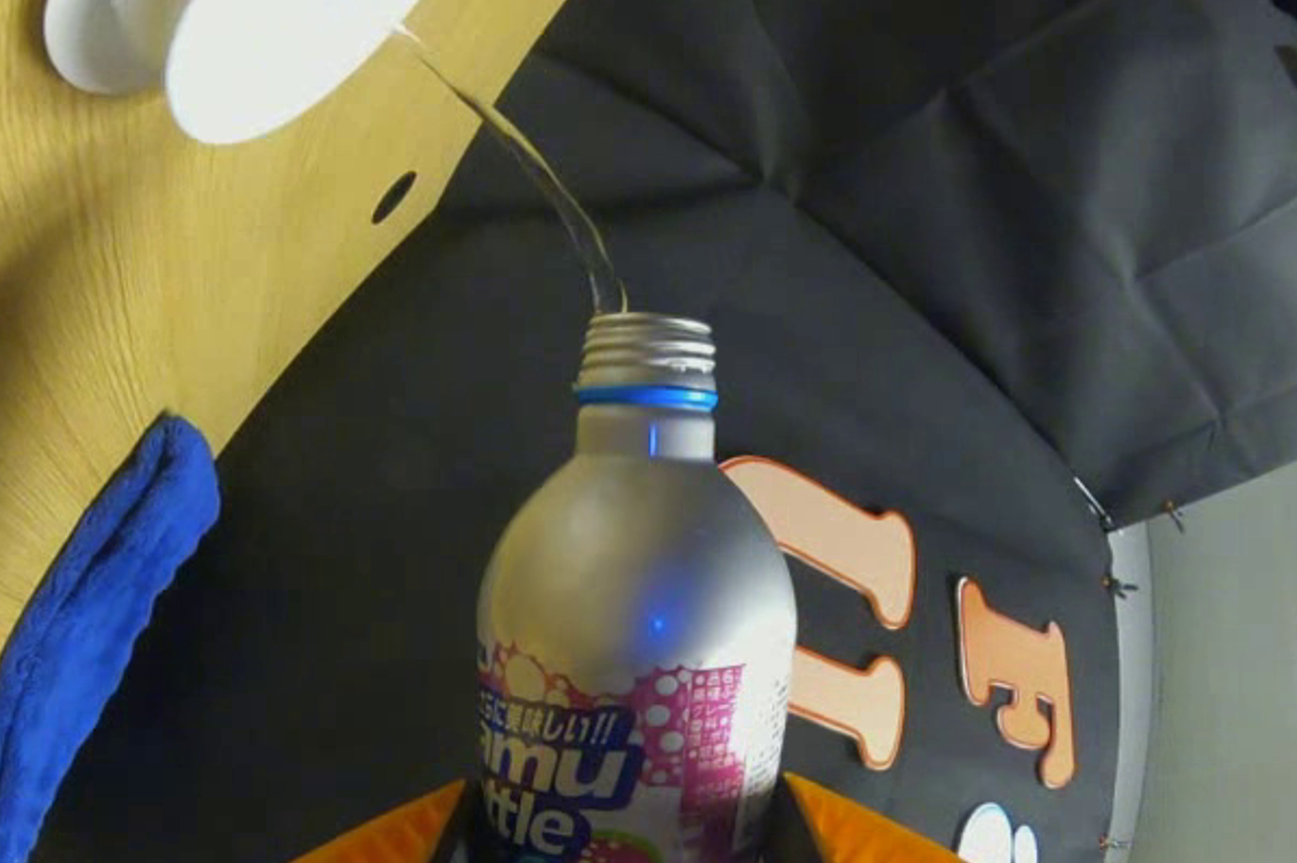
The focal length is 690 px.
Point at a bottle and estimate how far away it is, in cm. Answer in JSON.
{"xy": [638, 595], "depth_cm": 10.5}
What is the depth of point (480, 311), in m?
0.597
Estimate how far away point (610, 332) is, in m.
0.120
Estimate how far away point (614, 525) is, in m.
0.111
